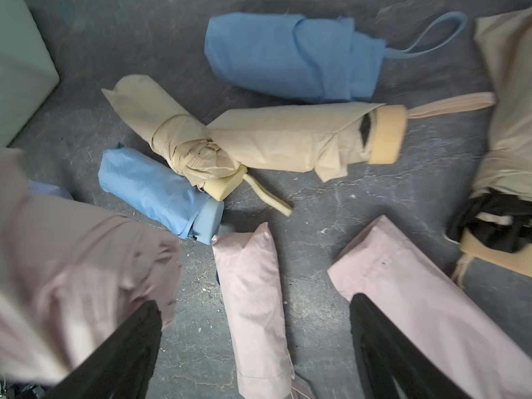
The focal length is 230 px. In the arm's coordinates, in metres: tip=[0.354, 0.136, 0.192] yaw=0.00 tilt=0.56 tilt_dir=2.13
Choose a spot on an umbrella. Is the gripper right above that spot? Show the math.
Umbrella: pixel (515, 222)
Spot straight below the gripper: (300, 235)
Gap right in the image: about 0.162 m
Gap up in the image: about 0.029 m
Image right, in the arm's axes = (cos(yaw), sin(yaw)) = (cos(0.00), sin(0.00)) = (1.000, 0.000)
Image up, in the arm's axes = (-sin(yaw), cos(yaw)) = (0.000, 1.000)
Move = gap right * image right + gap up * image up = 0.162 * (1.000, 0.000) + 0.029 * (0.000, 1.000) = (0.162, 0.029) m
Goal = tip + move = (0.354, 0.136) + (0.162, 0.029) = (0.516, 0.165) m
Distance to move = sqrt(0.162^2 + 0.029^2) = 0.165 m
Lined up (within 0.02 m)? 0.165 >= 0.02, so no
